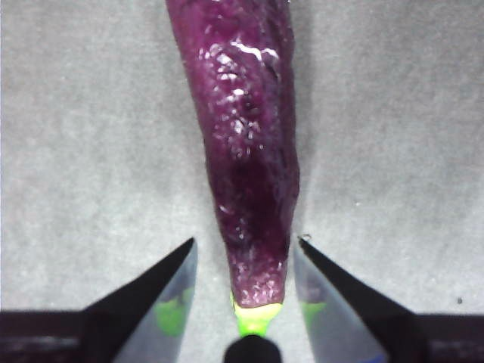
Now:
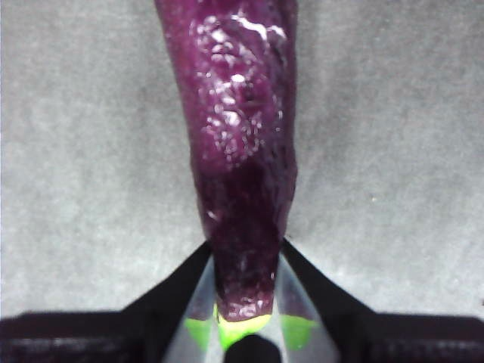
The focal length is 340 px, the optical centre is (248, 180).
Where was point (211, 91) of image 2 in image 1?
[218, 104]
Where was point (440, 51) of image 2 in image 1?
[413, 77]
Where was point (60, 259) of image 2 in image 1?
[78, 253]
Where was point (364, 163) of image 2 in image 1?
[349, 172]
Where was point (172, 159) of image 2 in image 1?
[181, 165]
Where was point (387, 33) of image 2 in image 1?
[368, 62]
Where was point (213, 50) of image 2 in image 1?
[218, 70]
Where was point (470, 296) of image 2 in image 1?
[446, 294]
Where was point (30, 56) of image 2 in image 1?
[64, 74]
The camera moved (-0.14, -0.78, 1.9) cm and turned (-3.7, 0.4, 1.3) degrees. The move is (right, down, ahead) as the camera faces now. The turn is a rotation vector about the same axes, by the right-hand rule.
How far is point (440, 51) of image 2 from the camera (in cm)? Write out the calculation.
In image 1: (413, 77)
Lens distortion: small
Corrected for the turn = (413, 77) rotated by (3.7, -0.4, -1.3) degrees = (411, 49)
Shift in x = 411 − 440 = -29 px
Pixels from centre = 411 − 248 = 163 px
Depth = (focal length × move right − pixels from centre × move ahead) ÷ shift = (340 × (-0.14) − 163 × 1.9) ÷ (-29) = (-47.6 − 309.7) ÷ (-29) = -357.3 ÷ (-29) = 12.3 cm
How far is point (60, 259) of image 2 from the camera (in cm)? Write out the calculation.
In image 1: (78, 253)
Lens distortion: small
Corrected for the turn = (78, 253) rotated by (3.7, -0.4, -1.3) degrees = (79, 234)
Shift in y = 234 − 259 = -25 px
Pixels from centre = 234 − 180 = 54 px
Depth = (focal length × move down − pixels from centre × move ahead) ÷ shift = (340 × (-0.78) − 54 × 1.9) ÷ (-25) = (-265.2 − 102.6) ÷ (-25) = -367.8 ÷ (-25) = 14.7 cm
